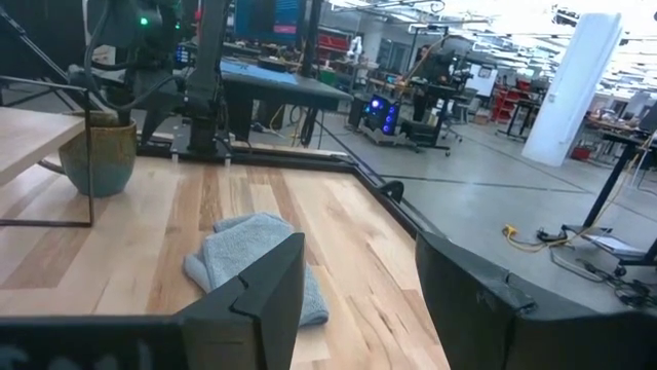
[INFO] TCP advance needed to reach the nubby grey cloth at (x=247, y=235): 29.3 centimeters
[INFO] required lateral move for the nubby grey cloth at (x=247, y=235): left
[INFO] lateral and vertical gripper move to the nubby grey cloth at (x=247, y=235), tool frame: left 11.8 centimeters; down 16.0 centimeters
